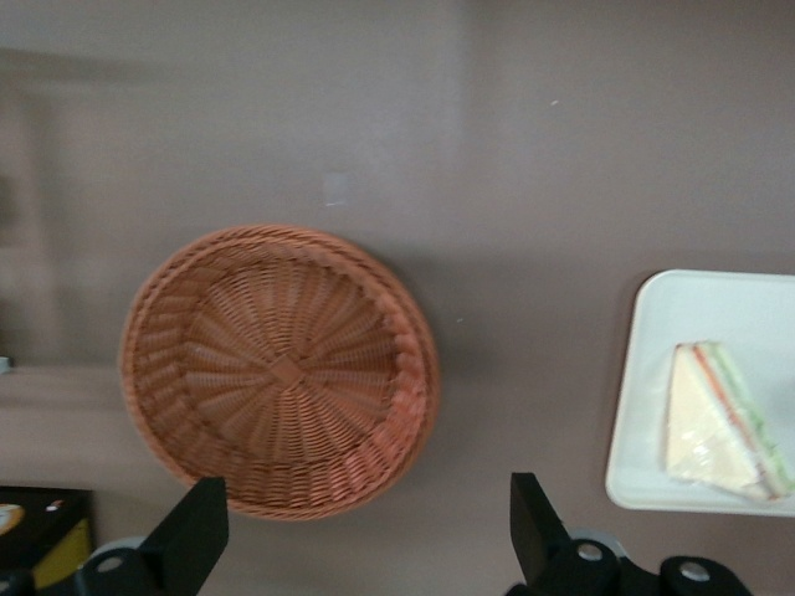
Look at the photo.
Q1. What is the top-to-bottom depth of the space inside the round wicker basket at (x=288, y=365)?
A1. 0.050 m

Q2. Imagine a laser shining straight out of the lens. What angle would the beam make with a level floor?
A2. 78 degrees

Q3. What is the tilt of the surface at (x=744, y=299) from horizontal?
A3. 1 degree

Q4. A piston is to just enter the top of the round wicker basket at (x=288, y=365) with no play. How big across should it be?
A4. 0.275 m

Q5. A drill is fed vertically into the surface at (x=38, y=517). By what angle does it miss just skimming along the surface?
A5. 3 degrees

